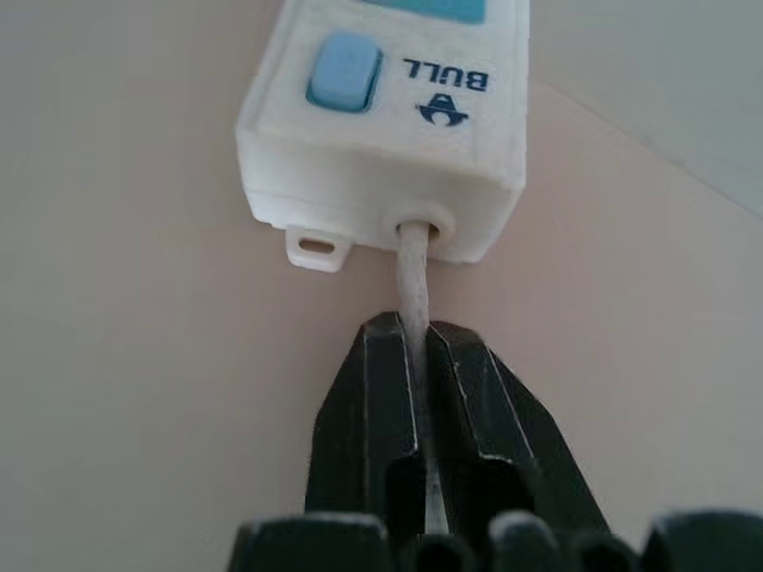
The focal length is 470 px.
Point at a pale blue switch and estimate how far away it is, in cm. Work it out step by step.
Location: (342, 82)
Opposite edges: (316, 64), (375, 79)
Span in the image = sqrt((375 - 316)^2 + (79 - 64)^2) = 61 px
True span ≈ 1.3 cm
Distance = focal length * true span / span in the image = 470 * 1.3 / 61 = 10.0 cm
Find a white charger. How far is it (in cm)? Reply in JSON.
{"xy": [383, 119], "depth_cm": 9.7}
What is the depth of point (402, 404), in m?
0.066
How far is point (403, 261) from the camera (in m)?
0.104
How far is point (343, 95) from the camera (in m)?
0.097
